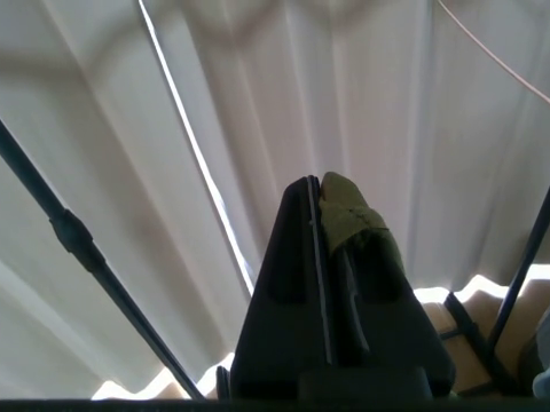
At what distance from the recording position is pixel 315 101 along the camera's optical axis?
613mm

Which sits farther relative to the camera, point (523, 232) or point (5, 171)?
point (523, 232)

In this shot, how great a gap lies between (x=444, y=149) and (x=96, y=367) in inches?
42.22

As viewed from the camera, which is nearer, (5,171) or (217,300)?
(5,171)

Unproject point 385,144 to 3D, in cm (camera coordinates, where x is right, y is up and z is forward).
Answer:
(21.2, 11.9, 71.0)

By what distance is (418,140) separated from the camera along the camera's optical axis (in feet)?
2.270

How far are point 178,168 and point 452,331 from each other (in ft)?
3.081

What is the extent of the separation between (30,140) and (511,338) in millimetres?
1248

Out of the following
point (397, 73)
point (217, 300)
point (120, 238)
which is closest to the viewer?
point (397, 73)

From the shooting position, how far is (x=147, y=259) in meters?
0.797

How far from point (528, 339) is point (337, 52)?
97.9 cm

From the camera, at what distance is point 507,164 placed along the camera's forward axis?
81.4 centimetres

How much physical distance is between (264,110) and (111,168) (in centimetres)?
28.2

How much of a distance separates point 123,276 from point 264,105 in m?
0.452

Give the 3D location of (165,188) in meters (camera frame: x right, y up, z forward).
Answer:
(-0.202, 0.034, 0.700)

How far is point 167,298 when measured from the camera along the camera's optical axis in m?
0.891

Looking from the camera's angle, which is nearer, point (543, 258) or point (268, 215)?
point (268, 215)

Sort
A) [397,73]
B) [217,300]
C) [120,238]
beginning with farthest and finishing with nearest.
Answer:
[217,300]
[120,238]
[397,73]

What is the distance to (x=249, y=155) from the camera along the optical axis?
27.65 inches

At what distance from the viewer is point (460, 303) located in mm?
1143

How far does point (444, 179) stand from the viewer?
2.689 feet

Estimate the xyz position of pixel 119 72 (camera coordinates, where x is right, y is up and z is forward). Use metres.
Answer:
(-0.221, 0.191, 0.540)

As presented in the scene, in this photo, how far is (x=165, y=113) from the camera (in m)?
0.576
